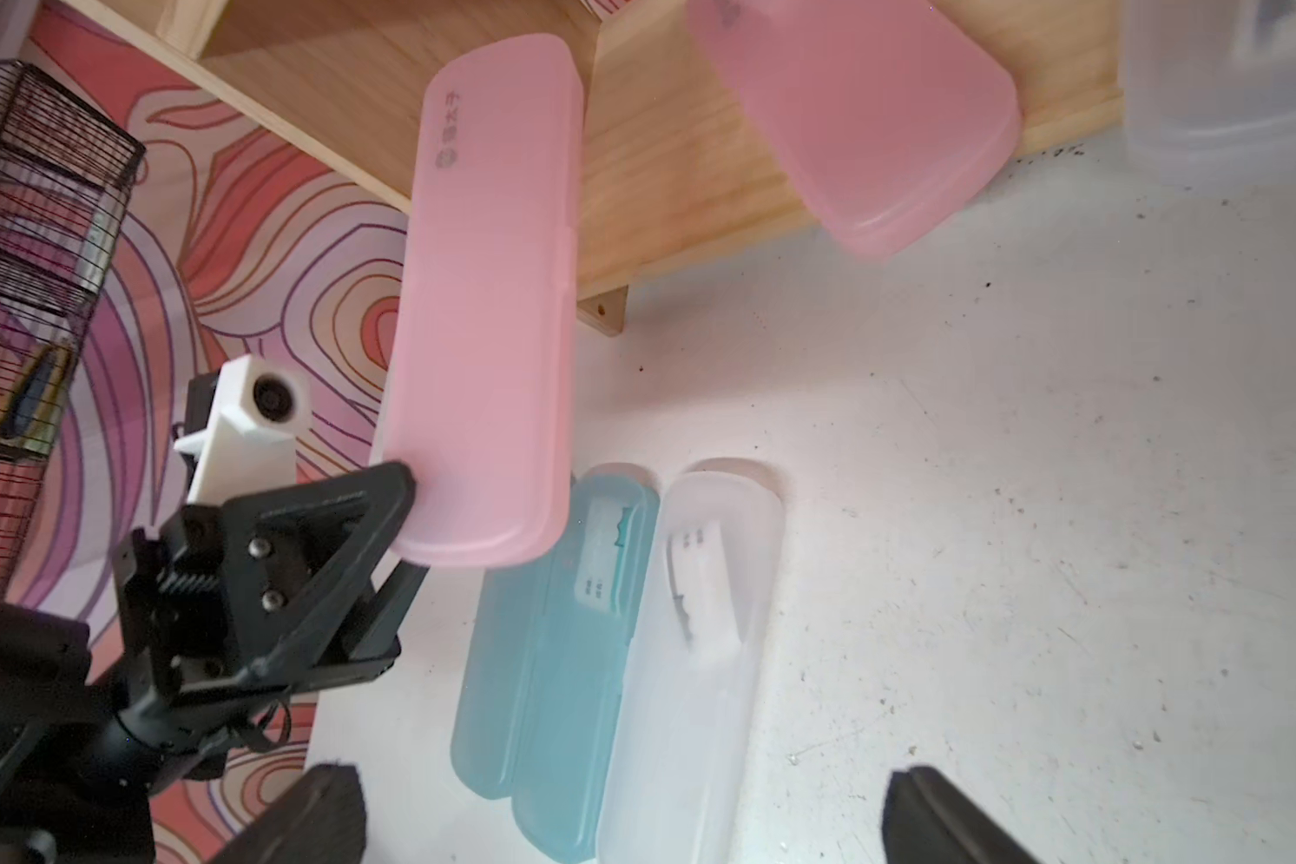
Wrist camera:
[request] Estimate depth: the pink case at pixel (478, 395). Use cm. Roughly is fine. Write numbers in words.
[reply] twenty-three centimetres
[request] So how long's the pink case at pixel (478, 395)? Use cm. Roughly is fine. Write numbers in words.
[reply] twenty-two centimetres
